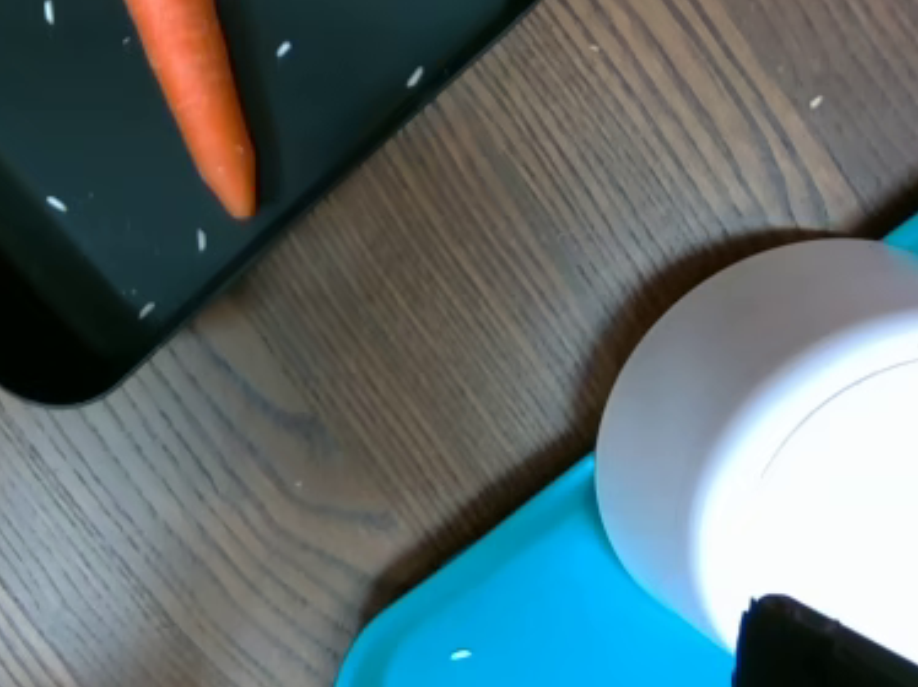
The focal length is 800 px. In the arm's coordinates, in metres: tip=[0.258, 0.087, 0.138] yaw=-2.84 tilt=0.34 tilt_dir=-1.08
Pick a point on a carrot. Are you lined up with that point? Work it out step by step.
Carrot: pixel (175, 50)
Spot straight below the gripper: (392, 399)
Offset right in the picture ~ -0.058 m
Offset up in the picture ~ 0.098 m
Picture right, in the arm's axes = (cos(yaw), sin(yaw)) = (cos(-2.84), sin(-2.84)) = (-0.955, -0.297)
Picture up, in the arm's axes = (-sin(yaw), cos(yaw)) = (0.297, -0.955)
Move = offset right * picture right + offset up * picture up = -0.058 * (-0.955, -0.297) + 0.098 * (0.297, -0.955) = (0.084, -0.076) m
Target = tip + move = (0.258, 0.087) + (0.084, -0.076) = (0.342, 0.011) m
Distance to move = sqrt(0.084**2 + (-0.076)**2) = 0.113 m
Lined up (within 0.02 m)? 0.113 >= 0.02, so no
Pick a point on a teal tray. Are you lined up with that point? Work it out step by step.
Teal tray: pixel (506, 663)
Spot straight below the gripper: (392, 399)
Offset right in the picture ~ 0.035 m
Offset up in the picture ~ -0.081 m
Picture right, in the arm's axes = (cos(yaw), sin(yaw)) = (cos(-2.84), sin(-2.84)) = (-0.955, -0.297)
Picture up, in the arm's axes = (-sin(yaw), cos(yaw)) = (0.297, -0.955)
Move = offset right * picture right + offset up * picture up = 0.035 * (-0.955, -0.297) + (-0.081) * (0.297, -0.955) = (-0.057, 0.067) m
Target = tip + move = (0.258, 0.087) + (-0.057, 0.067) = (0.201, 0.154) m
Distance to move = sqrt((-0.057)**2 + 0.067**2) = 0.088 m
Lined up (within 0.02 m)? 0.088 >= 0.02, so no
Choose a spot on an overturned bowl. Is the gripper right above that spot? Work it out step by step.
Overturned bowl: pixel (862, 455)
Spot straight below the gripper: (392, 399)
Offset right in the picture ~ 0.101 m
Offset up in the picture ~ 0.003 m
Picture right, in the arm's axes = (cos(yaw), sin(yaw)) = (cos(-2.84), sin(-2.84)) = (-0.955, -0.297)
Picture up, in the arm's axes = (-sin(yaw), cos(yaw)) = (0.297, -0.955)
Move = offset right * picture right + offset up * picture up = 0.101 * (-0.955, -0.297) + 0.003 * (0.297, -0.955) = (-0.096, -0.033) m
Target = tip + move = (0.258, 0.087) + (-0.096, -0.033) = (0.162, 0.054) m
Distance to move = sqrt((-0.096)**2 + (-0.033)**2) = 0.102 m
Lined up (within 0.02 m)? 0.102 >= 0.02, so no
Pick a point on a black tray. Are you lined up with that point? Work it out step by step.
Black tray: pixel (384, 50)
Spot straight below the gripper: (392, 399)
Offset right in the picture ~ -0.003 m
Offset up in the picture ~ 0.101 m
Picture right, in the arm's axes = (cos(yaw), sin(yaw)) = (cos(-2.84), sin(-2.84)) = (-0.955, -0.297)
Picture up, in the arm's axes = (-sin(yaw), cos(yaw)) = (0.297, -0.955)
Move = offset right * picture right + offset up * picture up = -0.003 * (-0.955, -0.297) + 0.101 * (0.297, -0.955) = (0.033, -0.096) m
Target = tip + move = (0.258, 0.087) + (0.033, -0.096) = (0.291, -0.009) m
Distance to move = sqrt(0.033**2 + (-0.096)**2) = 0.102 m
Lined up (within 0.02 m)? 0.102 >= 0.02, so no
